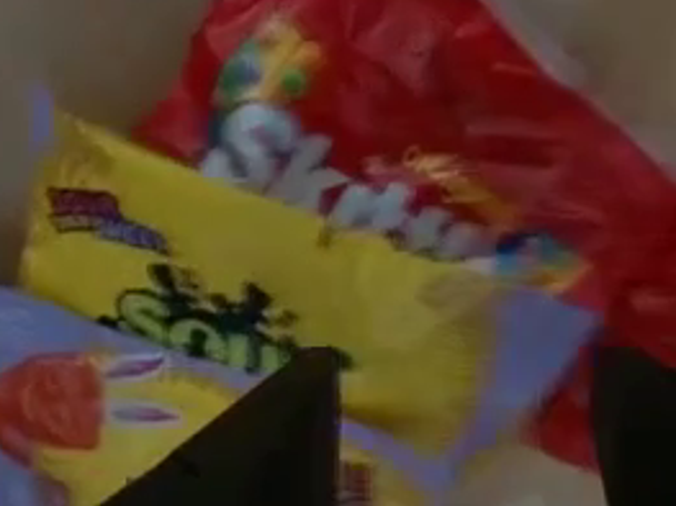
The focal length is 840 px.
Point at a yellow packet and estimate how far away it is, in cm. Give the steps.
Position in the image: (170, 255)
Endpoints: (31, 201), (489, 376)
Apparent size = √((489 - 31)² + (376 - 201)²) = 490 px
Physical size ≈ 6.7 cm
Distance from the camera = focal length · physical size / apparent size = 840 · 6.7 / 490 = 11.5 cm
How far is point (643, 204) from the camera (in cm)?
12.3
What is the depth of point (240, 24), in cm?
10.6
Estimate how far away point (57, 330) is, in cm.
11.9
